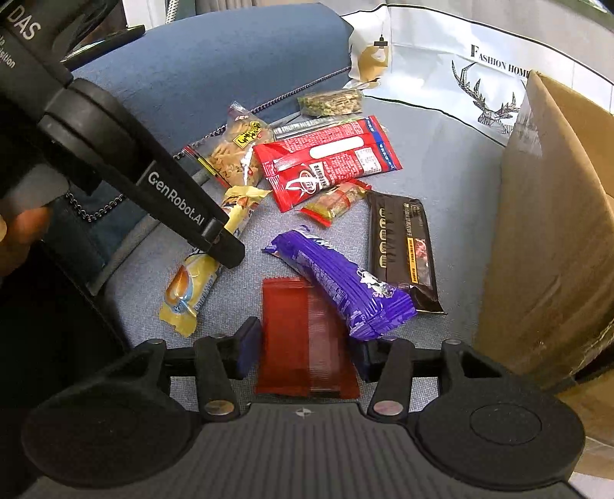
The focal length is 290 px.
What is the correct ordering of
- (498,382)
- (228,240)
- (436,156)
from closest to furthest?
(498,382) → (228,240) → (436,156)

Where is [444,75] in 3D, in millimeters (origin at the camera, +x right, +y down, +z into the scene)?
(262, -340, 410)

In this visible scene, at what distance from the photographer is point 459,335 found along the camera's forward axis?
6.49 inches

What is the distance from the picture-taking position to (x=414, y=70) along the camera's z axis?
440 millimetres

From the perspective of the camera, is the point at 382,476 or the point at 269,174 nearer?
the point at 382,476

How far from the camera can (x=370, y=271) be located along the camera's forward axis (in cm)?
18.2

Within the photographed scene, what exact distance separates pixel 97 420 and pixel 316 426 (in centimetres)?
4.8

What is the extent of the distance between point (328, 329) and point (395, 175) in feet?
0.620

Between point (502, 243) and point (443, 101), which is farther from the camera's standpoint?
point (443, 101)

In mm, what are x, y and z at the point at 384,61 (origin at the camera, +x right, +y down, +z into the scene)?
(152, -374, 439)

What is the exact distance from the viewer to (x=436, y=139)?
0.307 m

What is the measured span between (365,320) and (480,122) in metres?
0.421

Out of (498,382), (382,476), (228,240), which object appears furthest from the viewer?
(228,240)

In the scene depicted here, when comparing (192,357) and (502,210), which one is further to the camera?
(502,210)

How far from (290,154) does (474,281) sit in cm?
18.2

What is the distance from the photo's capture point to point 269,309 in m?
0.153

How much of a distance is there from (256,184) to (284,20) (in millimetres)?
261

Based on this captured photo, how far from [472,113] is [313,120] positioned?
11.18 inches

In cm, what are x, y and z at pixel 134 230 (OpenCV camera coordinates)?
(-15.8, -2.6, 23.2)

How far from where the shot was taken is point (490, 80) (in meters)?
0.369

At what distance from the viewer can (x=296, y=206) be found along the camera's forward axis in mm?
243

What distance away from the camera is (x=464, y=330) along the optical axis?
0.167 meters

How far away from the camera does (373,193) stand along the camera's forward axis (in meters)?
0.233
